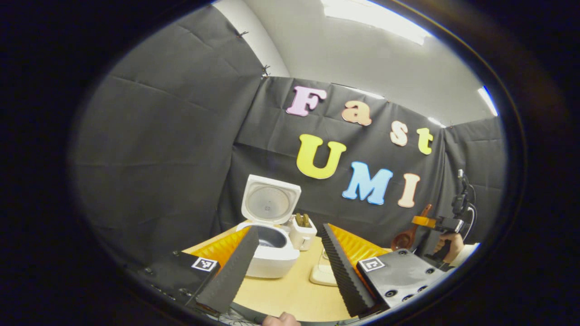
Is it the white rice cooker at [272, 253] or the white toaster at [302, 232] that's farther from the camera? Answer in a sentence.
As for the white rice cooker at [272, 253] and the white toaster at [302, 232], the farther away is the white toaster.
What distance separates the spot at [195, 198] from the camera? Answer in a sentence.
The depth of the spot at [195, 198] is 88.5 centimetres.
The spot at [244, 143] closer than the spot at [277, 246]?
no
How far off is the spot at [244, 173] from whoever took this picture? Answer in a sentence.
The depth of the spot at [244, 173] is 116.4 centimetres.
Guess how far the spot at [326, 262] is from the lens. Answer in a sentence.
From the lens, the spot at [326, 262] is about 62.9 centimetres away.
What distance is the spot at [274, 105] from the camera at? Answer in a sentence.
Along the camera's viewing axis, the spot at [274, 105] is 122.1 centimetres out.
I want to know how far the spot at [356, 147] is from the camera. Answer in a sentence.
The camera is separated from the spot at [356, 147] by 105.7 centimetres.
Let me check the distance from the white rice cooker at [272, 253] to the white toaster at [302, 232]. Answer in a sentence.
distance from the white rice cooker at [272, 253] to the white toaster at [302, 232] is roughly 32.4 centimetres
